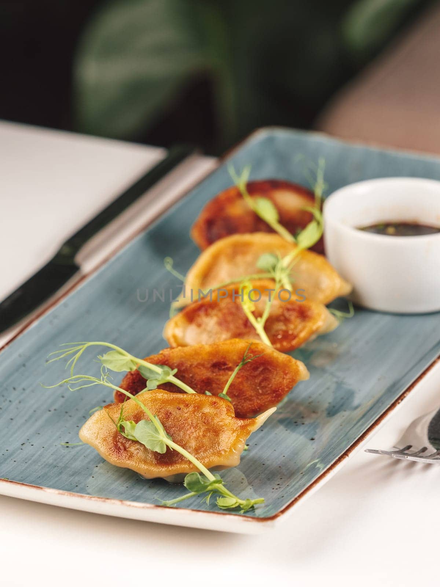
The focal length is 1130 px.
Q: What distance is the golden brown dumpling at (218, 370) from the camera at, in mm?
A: It's roughly 489 mm from the lens.
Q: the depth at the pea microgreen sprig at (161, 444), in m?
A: 0.439 m or so.
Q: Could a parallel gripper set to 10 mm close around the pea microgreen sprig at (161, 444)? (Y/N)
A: N
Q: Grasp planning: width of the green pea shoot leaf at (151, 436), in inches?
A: Approximately 0.4 in.
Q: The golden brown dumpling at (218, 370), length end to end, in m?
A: Estimated 0.078 m.
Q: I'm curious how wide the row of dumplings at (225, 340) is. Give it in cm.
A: About 6.7 cm across.
